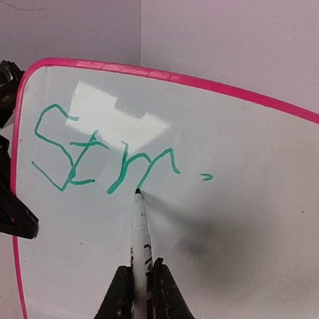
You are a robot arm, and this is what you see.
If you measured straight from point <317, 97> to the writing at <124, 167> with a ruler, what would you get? Roughly 48.7 centimeters.
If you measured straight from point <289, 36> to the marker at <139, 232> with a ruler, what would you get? Roughly 50.0 centimeters.
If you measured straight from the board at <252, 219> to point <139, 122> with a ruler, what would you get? Roughly 8.7 centimeters.
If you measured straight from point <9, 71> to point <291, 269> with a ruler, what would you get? Roughly 23.4 centimeters.
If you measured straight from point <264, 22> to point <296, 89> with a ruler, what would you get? Roughly 16.5 centimeters.
